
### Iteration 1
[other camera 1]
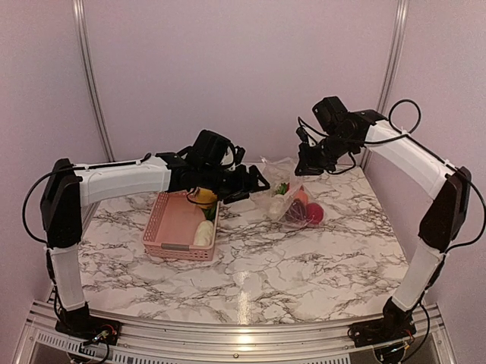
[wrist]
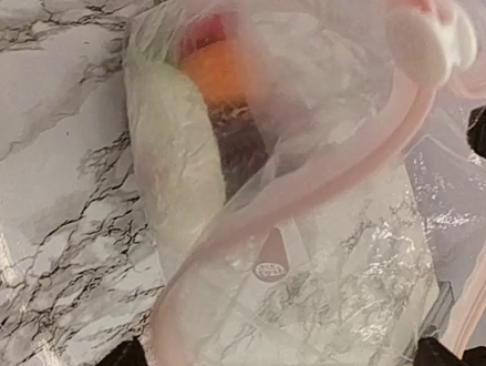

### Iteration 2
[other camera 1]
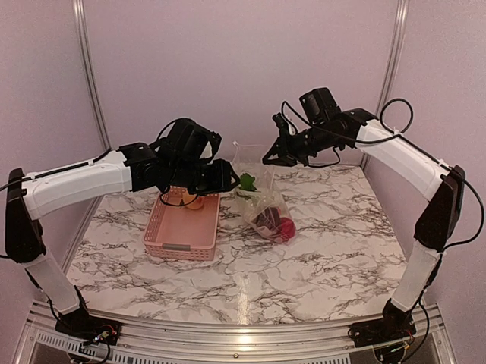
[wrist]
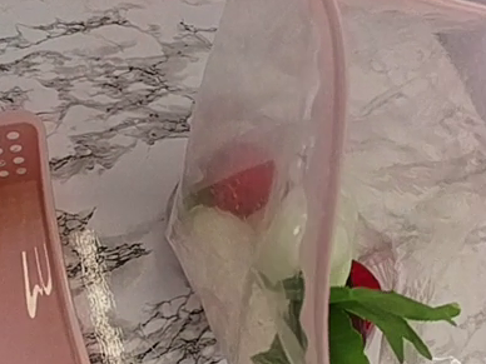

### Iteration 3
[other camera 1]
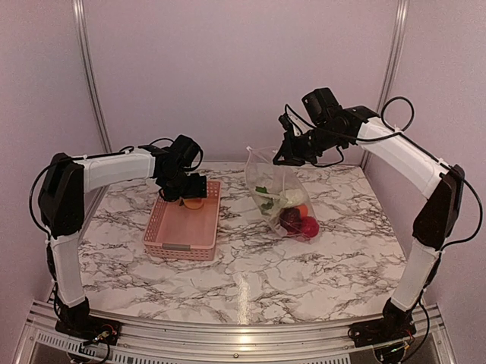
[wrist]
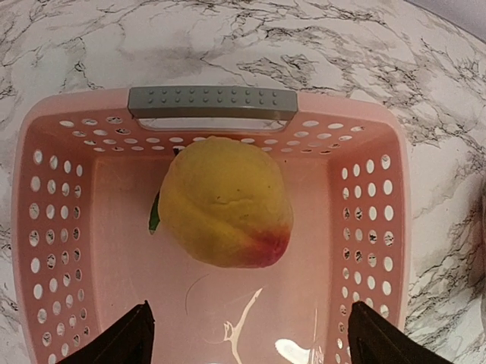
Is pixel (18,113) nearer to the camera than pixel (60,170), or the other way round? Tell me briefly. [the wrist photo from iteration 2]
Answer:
Pixel (18,113), by the look of it.
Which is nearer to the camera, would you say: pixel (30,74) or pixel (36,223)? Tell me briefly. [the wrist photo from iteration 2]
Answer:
Looks like pixel (36,223).
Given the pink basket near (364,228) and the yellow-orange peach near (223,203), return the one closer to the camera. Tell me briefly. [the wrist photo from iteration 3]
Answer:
Should be the yellow-orange peach.
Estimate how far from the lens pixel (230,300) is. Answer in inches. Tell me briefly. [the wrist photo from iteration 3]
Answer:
Close to 7.1 inches.
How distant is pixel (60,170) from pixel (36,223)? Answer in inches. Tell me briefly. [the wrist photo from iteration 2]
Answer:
2.0 inches
